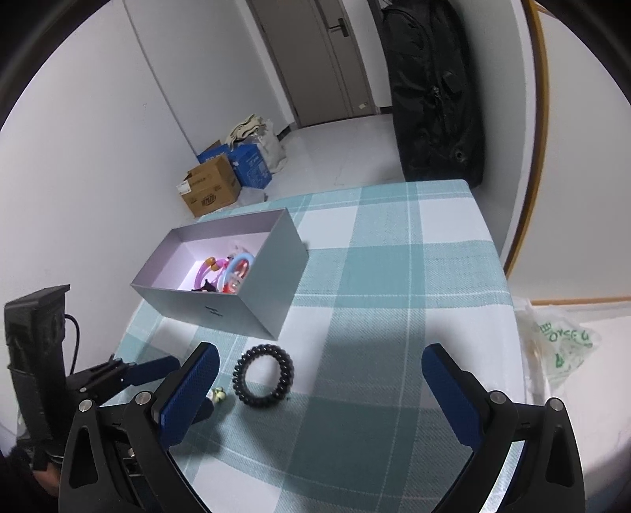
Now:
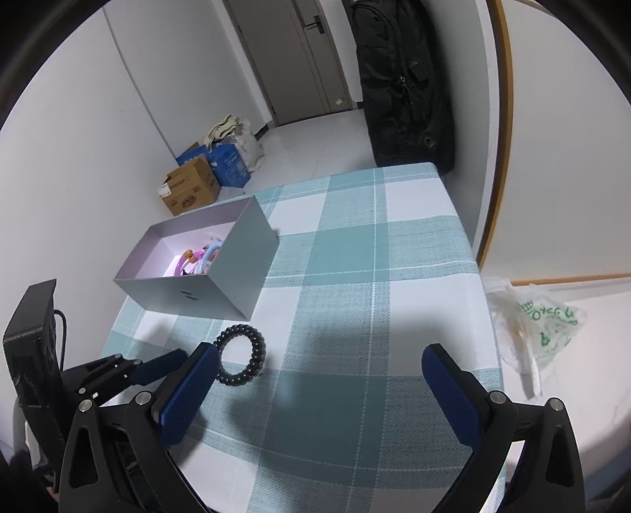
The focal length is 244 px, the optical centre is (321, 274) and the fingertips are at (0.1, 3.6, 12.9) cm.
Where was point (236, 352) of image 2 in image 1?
[263, 374]
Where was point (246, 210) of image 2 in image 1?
[278, 223]
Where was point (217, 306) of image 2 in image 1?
[243, 324]
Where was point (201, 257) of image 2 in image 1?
[225, 267]
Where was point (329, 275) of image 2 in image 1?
[362, 297]
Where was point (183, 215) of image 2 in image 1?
[208, 221]
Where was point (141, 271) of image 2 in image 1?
[160, 277]
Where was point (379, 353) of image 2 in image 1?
[412, 384]
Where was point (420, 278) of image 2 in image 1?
[457, 307]
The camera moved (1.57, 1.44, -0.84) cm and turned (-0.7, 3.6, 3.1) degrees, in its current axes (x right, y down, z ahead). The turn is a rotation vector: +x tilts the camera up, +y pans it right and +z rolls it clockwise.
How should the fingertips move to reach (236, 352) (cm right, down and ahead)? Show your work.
Same point in image 1: (263, 374)
Lens distortion: small
With the camera's turn undone = (263, 374) rotated by (0.7, -3.6, -3.1) degrees = (252, 376)
Shift in y = 376 - 352 = 24 px
Pixels from centre = 376 - 274 = 102 px
Depth = (focal length × move down - pixels from centre × move ahead) / shift = (244 × 1.44 - 102 × (-0.84)) / 24 = (351.36 - (-85.68)) / 24 = 437.04 / 24 = 18.2 cm
Right of the camera ≈ -6.9 cm
Down from the camera ≈ 6.4 cm
Offset = (right, down, depth) - fingertips = (-6.9, 6.4, 18.2) - (0.1, 3.6, 12.9) = (-7.0, 2.8, 5.3) cm
Between the fingers? no
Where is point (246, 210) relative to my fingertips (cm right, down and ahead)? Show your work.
Same point in image 1: (278, 223)
Lens distortion: too large to triangulate
Depth ≈ 19.9 cm
Right of the camera ≈ -6.5 cm
Down from the camera ≈ -5.5 cm
Offset = (right, down, depth) - fingertips = (-6.5, -5.5, 19.9) - (0.1, 3.6, 12.9) = (-6.6, -9.1, 7.0) cm
Between the fingers? no
